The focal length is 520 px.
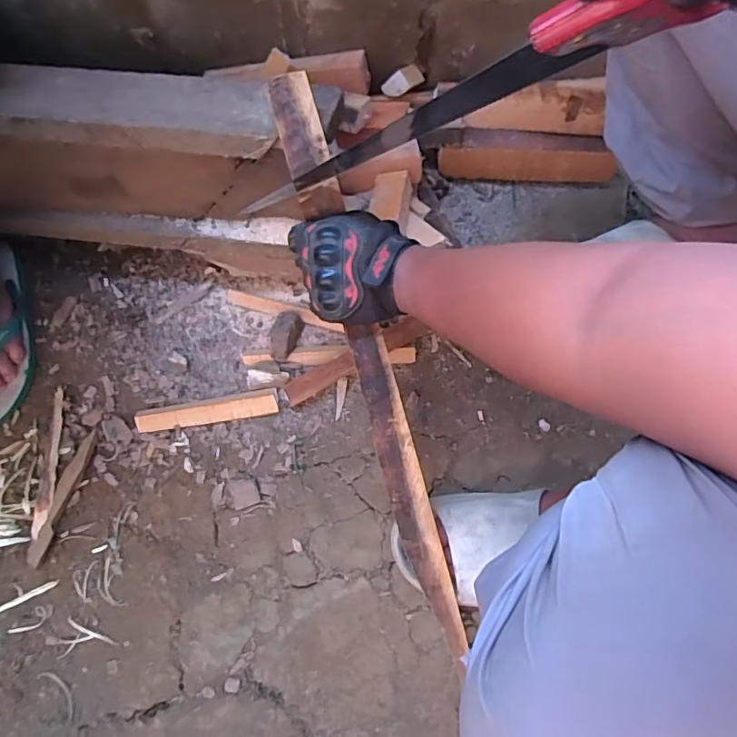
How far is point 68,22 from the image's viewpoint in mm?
705

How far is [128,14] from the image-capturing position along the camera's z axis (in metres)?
0.690

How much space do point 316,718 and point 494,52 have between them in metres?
0.839

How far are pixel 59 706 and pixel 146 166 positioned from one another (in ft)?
2.039

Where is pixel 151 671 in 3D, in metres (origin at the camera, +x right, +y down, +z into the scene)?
(-0.247, 0.344, 0.594)

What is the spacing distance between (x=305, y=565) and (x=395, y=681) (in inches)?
6.27

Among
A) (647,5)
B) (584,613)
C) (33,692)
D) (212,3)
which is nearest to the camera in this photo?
(584,613)

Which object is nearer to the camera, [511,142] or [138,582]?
[138,582]

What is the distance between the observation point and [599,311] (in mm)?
243

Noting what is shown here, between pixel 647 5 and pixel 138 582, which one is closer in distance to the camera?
pixel 647 5

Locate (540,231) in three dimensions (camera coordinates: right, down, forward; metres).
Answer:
(0.242, -0.192, 0.735)

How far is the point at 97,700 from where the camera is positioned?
590 mm

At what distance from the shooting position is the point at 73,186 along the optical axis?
0.637 m

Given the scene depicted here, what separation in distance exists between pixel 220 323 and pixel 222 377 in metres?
0.079

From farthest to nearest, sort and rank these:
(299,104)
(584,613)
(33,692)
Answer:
(33,692) > (299,104) > (584,613)

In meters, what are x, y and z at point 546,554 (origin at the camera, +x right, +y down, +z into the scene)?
(0.071, 0.074, 0.207)

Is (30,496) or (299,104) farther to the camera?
(30,496)

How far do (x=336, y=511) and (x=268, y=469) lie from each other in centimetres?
9.9

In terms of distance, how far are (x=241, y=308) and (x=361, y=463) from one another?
0.878ft

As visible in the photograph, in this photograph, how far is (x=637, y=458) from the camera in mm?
230

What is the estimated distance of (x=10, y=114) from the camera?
21.72 inches

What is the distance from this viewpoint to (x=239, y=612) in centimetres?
60.4

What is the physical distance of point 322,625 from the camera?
1.956 ft
